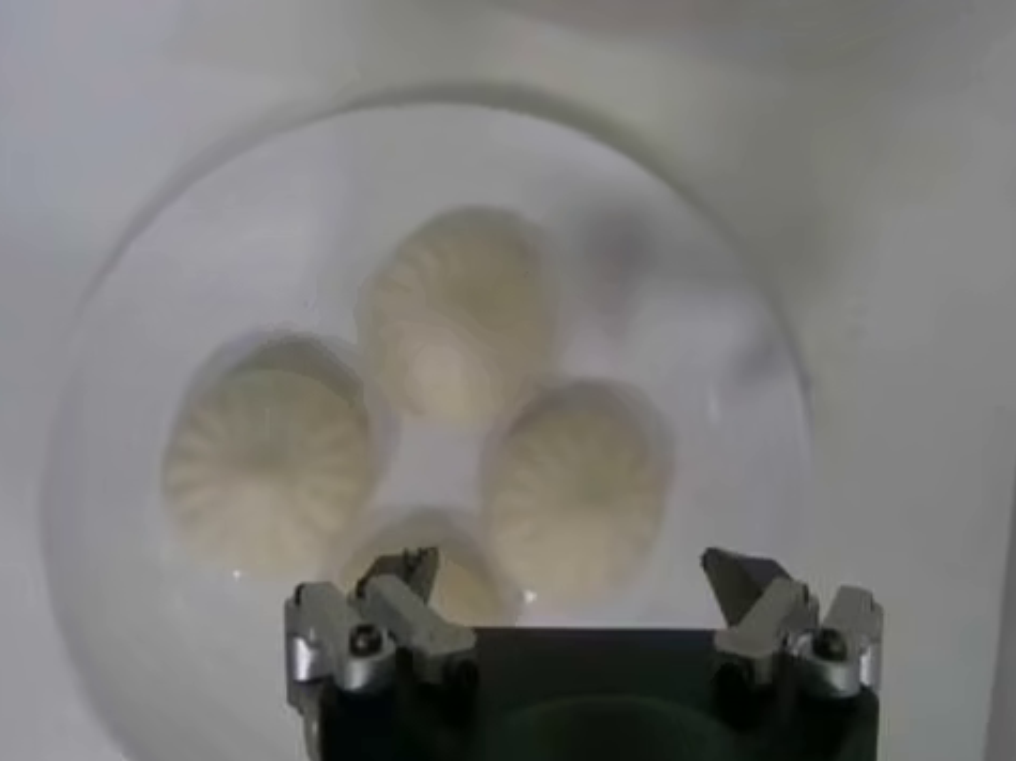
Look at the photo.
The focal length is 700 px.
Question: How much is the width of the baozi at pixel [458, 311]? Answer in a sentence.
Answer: I'd put it at 8.4 cm.

